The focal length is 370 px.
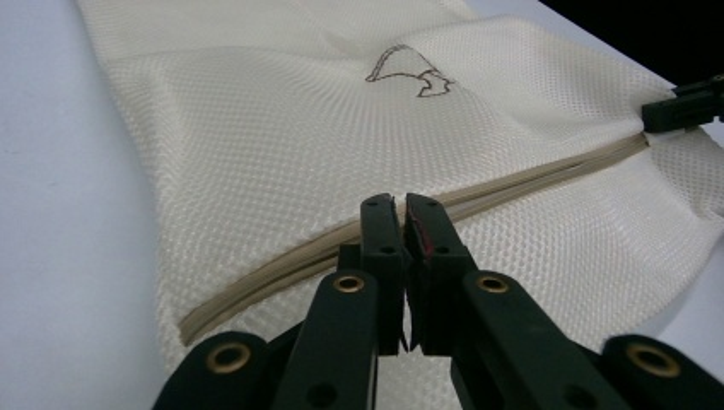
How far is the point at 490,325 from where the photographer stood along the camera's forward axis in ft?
0.201

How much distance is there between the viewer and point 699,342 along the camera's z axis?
8.57 inches

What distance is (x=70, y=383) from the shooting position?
0.138m

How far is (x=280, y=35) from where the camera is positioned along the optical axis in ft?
1.045

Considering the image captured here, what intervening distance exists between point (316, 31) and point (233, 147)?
192mm

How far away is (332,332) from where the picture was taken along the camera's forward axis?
0.061 m

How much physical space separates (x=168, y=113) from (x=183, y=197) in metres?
0.065

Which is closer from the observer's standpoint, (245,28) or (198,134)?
(198,134)

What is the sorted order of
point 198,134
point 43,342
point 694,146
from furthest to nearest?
point 694,146 → point 198,134 → point 43,342

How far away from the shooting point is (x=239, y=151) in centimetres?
18.8

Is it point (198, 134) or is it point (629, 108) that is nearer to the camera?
point (198, 134)

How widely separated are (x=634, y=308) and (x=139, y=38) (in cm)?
37.0

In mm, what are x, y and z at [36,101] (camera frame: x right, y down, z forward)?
(-190, -60, 215)

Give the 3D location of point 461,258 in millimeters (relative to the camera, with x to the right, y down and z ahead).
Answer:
(22, 12, 79)

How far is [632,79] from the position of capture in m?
0.299

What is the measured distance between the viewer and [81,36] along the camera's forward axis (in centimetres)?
26.0

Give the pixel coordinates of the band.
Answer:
[530,175]

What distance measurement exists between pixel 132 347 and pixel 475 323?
145mm
